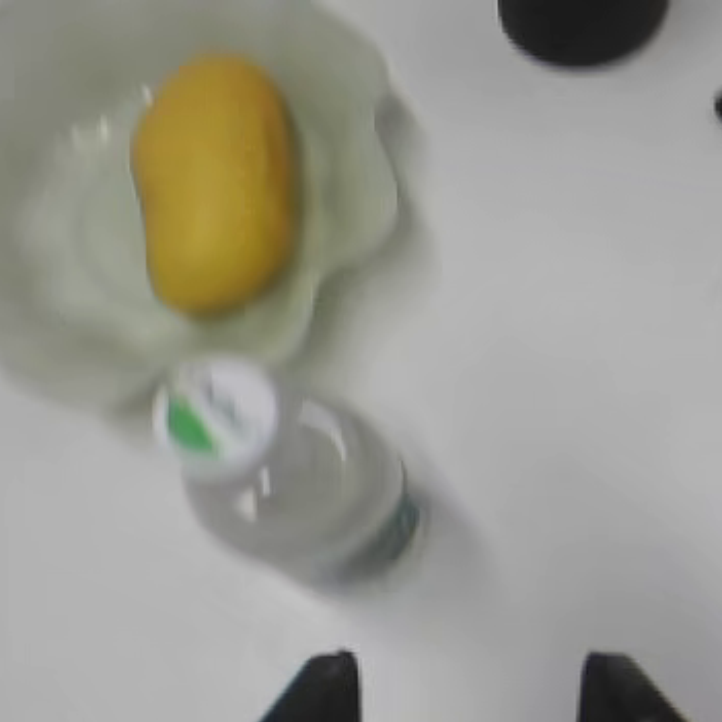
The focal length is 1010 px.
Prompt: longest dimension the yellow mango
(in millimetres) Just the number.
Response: 98

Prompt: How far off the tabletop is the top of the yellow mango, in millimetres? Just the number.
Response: 55

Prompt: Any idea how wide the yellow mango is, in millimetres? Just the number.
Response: 62

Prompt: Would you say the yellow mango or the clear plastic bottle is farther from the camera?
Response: yellow mango

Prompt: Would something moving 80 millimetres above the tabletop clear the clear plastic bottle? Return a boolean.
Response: false

